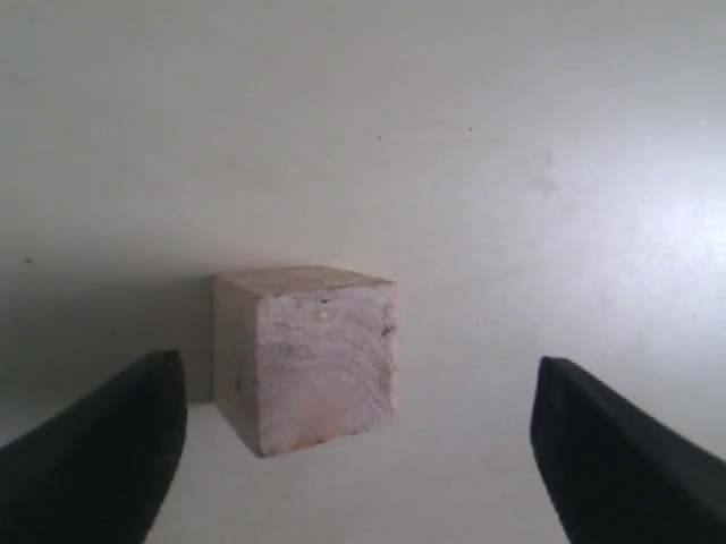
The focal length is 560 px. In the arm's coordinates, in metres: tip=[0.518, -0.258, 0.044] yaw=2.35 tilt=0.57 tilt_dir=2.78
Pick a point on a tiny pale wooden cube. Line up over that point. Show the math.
Tiny pale wooden cube: at (306, 333)
Spot straight below the gripper: (320, 363)
Gap right in the image ≈ -0.004 m
Gap up in the image ≈ 0.008 m
Image right, in the arm's axes = (cos(yaw), sin(yaw)) = (cos(2.35), sin(2.35)) = (-0.703, 0.711)
Image up, in the arm's axes = (-sin(yaw), cos(yaw)) = (-0.711, -0.703)
Move = gap right · image right + gap up · image up = -0.004 · (-0.703, 0.711) + 0.008 · (-0.711, -0.703) = (-0.003, -0.008) m
Goal = tip + move = (0.518, -0.258) + (-0.003, -0.008) = (0.515, -0.266) m
Distance to move = √((-0.003)² + (-0.008)²) = 0.009 m
Lined up before the move (within 0.02 m)? 0.009 < 0.02, so yes
